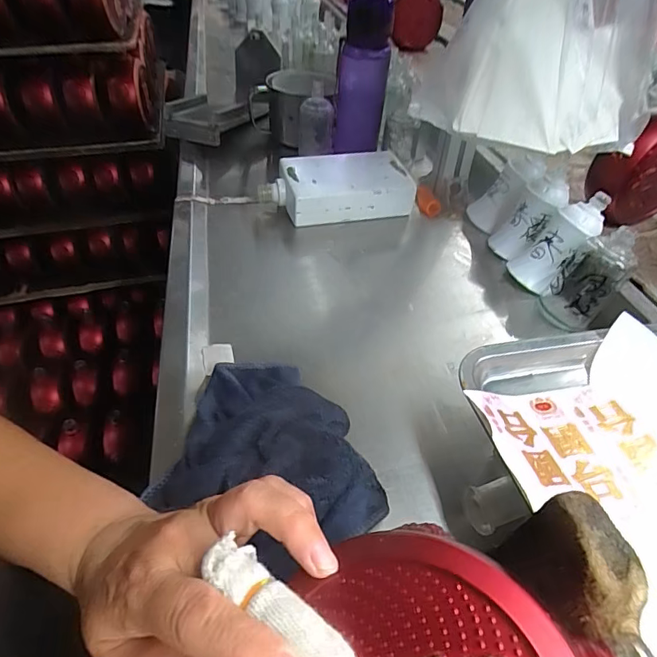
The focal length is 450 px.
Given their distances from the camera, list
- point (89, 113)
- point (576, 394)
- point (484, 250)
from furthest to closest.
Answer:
point (89, 113) > point (484, 250) > point (576, 394)

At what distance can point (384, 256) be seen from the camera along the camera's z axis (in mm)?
675

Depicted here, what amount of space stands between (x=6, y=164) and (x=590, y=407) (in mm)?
1110

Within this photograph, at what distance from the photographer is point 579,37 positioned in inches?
15.05

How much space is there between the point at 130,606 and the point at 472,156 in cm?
64.7

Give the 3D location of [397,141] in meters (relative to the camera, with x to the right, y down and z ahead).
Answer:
(0.108, -0.296, 0.715)

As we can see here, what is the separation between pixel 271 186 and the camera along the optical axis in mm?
611

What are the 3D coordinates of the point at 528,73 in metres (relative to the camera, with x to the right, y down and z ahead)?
(0.187, -0.238, 0.421)

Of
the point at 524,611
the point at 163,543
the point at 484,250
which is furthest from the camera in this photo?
the point at 484,250

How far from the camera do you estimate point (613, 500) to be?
288 mm

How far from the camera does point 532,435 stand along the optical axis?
0.31 meters

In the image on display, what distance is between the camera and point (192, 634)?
0.513ft

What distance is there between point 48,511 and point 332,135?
2.204 ft

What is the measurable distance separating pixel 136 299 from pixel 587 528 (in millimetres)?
1202

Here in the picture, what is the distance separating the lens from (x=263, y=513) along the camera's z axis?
19.5 cm

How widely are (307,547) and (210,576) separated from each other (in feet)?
0.13

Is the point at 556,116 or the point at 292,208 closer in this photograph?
the point at 556,116

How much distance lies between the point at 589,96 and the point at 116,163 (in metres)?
0.90

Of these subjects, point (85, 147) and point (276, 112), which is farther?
point (85, 147)

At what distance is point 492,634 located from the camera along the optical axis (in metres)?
0.16

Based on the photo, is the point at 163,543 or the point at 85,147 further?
the point at 85,147

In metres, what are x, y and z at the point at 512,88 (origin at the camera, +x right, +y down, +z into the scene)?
(0.177, -0.231, 0.435)

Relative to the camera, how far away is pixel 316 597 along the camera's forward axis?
0.18 m
